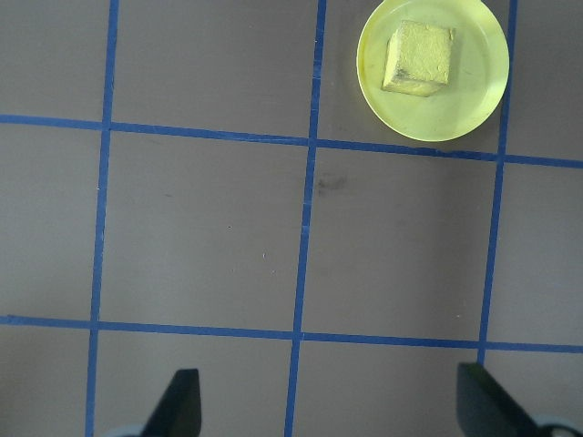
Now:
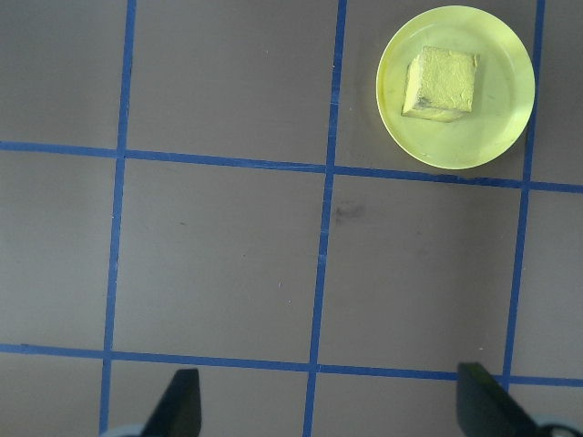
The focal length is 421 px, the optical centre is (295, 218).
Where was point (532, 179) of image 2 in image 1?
[507, 152]
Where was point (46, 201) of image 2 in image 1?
[32, 173]
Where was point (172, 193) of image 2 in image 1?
[158, 165]
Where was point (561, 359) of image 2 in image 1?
[535, 325]
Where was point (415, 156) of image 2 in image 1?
[395, 128]
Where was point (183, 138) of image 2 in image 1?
[168, 111]
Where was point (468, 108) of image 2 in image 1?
[445, 81]
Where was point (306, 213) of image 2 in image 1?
[289, 185]
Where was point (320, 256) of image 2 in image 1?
[303, 227]
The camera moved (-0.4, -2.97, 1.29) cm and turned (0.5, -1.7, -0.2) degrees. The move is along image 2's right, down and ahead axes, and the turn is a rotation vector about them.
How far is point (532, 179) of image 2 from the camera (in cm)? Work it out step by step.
Same point in image 1: (507, 152)
Lens distortion: small
With the camera's turn undone = (507, 152) rotated by (-0.5, 1.7, 0.2) degrees = (523, 156)
Disparity in y = 156 - 179 = -23 px
Pixels from centre = 156 - 218 = -62 px
Depth = (focal length * move down - pixels from centre * move ahead) / disparity = (421 * (-2.97) - (-62) * 1.29) / (-23) = (-1250.37 - (-79.98)) / (-23) = -1170.39 / (-23) = 50.9 cm
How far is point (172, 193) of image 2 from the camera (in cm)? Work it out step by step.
Same point in image 1: (158, 165)
Lens distortion: small
With the camera's turn undone = (158, 165) rotated by (-0.5, 1.7, 0.2) degrees = (172, 169)
Disparity in y = 169 - 193 = -24 px
Pixels from centre = 169 - 218 = -49 px
Depth = (focal length * move down - pixels from centre * move ahead) / disparity = (421 * (-2.97) - (-49) * 1.29) / (-24) = (-1250.37 - (-63.21)) / (-24) = -1187.16 / (-24) = 49.5 cm
